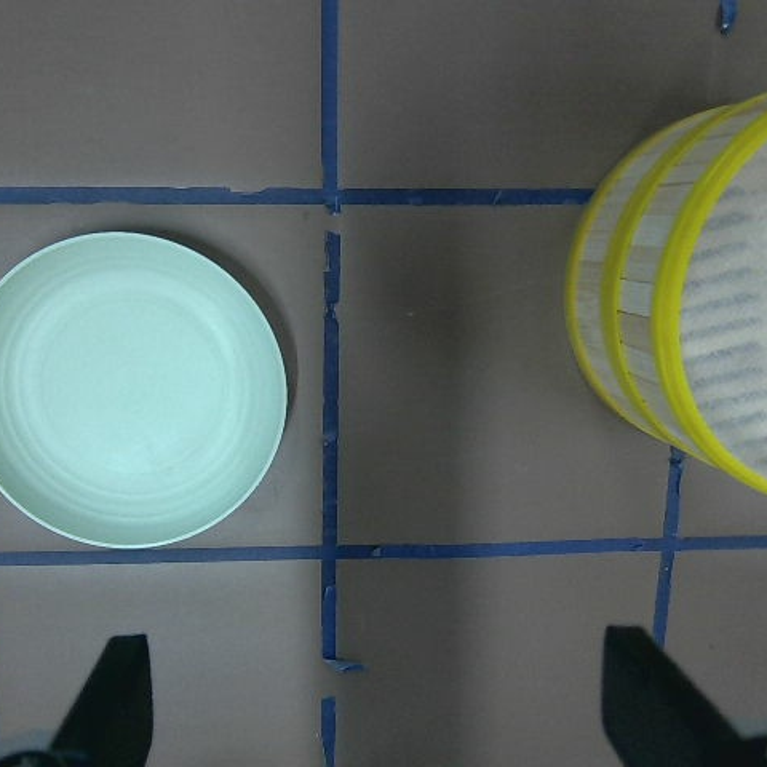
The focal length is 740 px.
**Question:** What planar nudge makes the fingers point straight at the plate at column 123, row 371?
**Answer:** Left 13.8 centimeters; up 3.1 centimeters.

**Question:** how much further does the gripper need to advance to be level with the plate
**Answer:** 32.4 centimeters.

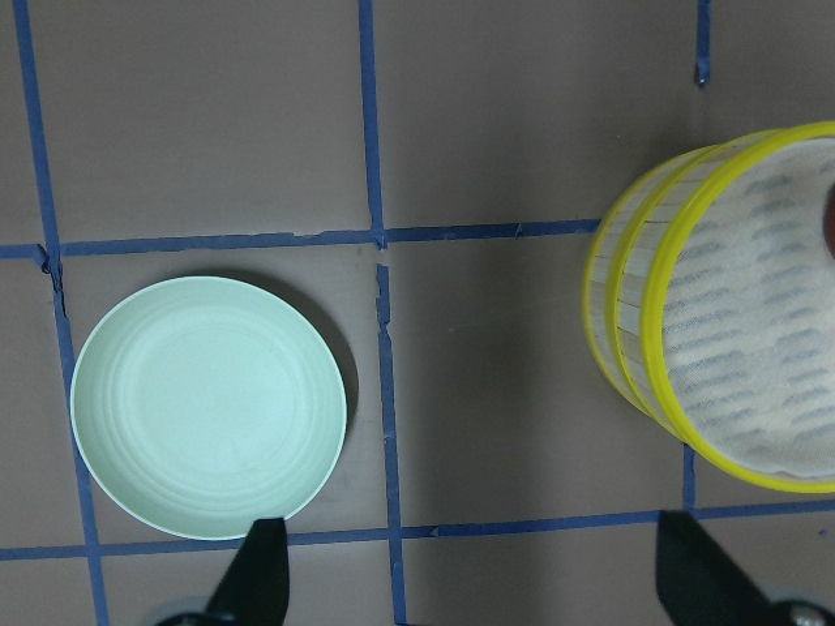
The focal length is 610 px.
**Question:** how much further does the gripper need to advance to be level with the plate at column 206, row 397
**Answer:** 30.3 centimeters.

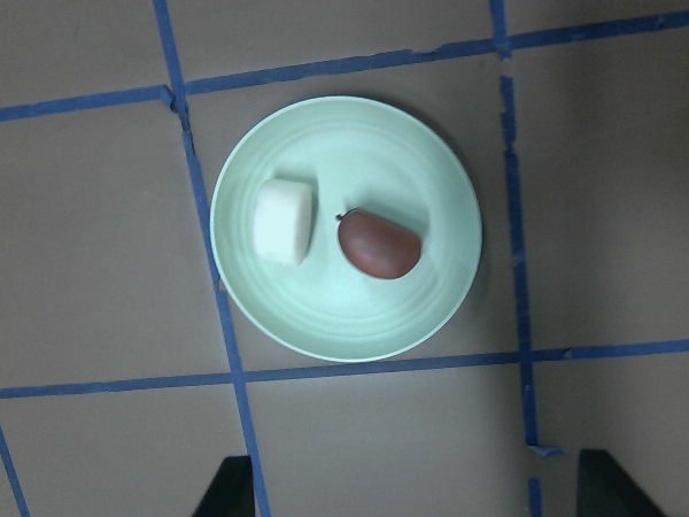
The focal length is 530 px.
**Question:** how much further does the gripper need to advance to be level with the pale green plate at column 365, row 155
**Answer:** 20.4 centimeters.

